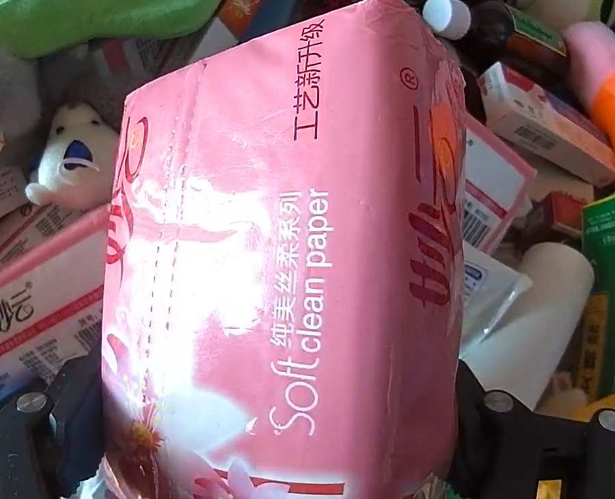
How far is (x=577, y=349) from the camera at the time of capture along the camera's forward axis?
7.93 inches

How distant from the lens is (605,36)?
253 millimetres

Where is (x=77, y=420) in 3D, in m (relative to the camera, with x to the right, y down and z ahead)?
(-0.049, 0.039, 0.077)

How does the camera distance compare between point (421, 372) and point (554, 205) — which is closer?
point (421, 372)

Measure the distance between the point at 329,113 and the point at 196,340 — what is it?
0.051 meters

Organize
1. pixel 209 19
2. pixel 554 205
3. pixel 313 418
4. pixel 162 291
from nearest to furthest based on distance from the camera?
pixel 313 418 → pixel 162 291 → pixel 209 19 → pixel 554 205

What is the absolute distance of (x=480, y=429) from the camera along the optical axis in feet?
0.264

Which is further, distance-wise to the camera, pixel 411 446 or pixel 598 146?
pixel 598 146

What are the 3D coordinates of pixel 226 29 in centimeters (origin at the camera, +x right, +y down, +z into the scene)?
(-4.4, -12.3, 21.0)

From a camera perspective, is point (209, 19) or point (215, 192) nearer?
point (215, 192)

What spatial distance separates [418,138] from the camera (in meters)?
0.074

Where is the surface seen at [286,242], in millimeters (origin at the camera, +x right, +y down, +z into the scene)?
(-4, -1, 75)

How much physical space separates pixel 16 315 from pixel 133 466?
0.336 feet

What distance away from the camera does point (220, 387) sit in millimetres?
76

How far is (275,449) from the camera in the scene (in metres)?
0.068

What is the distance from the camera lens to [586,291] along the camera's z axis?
187 mm

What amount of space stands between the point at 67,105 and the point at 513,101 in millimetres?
247

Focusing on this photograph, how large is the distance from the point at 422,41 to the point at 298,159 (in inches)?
1.49

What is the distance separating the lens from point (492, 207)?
0.200 m

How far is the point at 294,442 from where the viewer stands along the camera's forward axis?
6.7cm

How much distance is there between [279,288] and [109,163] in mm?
143

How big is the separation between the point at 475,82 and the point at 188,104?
21.2 cm

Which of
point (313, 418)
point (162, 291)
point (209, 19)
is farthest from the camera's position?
point (209, 19)
